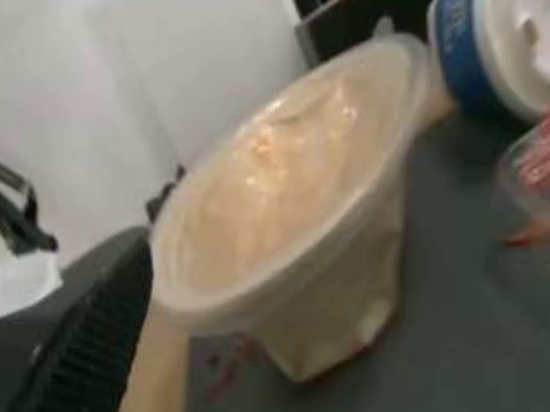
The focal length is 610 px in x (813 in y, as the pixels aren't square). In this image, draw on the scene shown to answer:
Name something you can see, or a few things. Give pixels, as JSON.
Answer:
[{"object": "bowl", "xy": [300, 214]}]

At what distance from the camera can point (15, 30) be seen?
66.2 centimetres

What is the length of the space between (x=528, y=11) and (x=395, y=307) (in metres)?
0.139

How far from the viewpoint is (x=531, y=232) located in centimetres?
27.8

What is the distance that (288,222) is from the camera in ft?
1.229

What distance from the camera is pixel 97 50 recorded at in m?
0.673

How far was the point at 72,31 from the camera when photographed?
0.666m

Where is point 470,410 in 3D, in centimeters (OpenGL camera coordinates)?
(7.4, -5.8, -22.4)

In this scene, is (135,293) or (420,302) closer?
(135,293)

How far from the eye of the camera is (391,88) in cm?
34.6

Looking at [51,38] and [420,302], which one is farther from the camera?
[51,38]

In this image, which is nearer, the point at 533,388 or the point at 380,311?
the point at 533,388

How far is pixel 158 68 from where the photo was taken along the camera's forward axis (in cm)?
63.6

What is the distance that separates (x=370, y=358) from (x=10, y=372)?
0.701 ft

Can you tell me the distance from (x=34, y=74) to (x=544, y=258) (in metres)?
0.569

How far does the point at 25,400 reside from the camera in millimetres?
83

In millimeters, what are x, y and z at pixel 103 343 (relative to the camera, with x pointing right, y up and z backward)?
(-26, -16, -100)

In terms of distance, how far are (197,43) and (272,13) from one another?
8.0 cm
